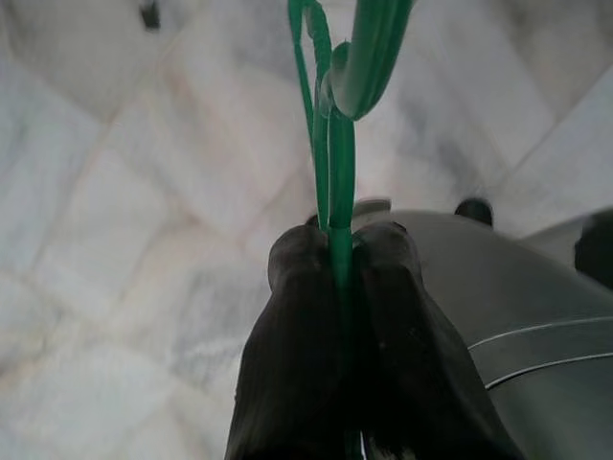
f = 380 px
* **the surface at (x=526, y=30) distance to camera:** 23in
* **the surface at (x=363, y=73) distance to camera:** 3in
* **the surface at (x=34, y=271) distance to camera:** 23in
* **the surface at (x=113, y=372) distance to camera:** 25in
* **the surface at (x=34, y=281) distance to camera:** 24in
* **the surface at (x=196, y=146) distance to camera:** 23in
